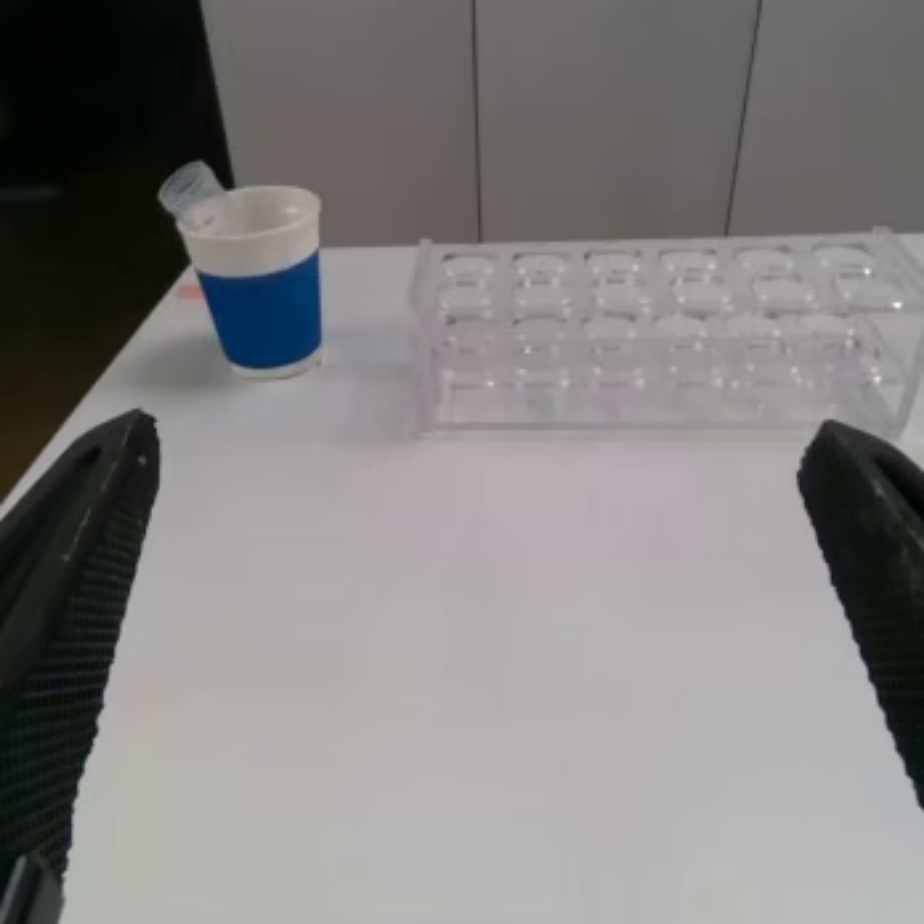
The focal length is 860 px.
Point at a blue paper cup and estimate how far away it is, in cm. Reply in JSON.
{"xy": [250, 304], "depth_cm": 46.8}
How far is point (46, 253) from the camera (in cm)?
273.6
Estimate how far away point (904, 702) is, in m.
0.094
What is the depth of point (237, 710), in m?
0.315
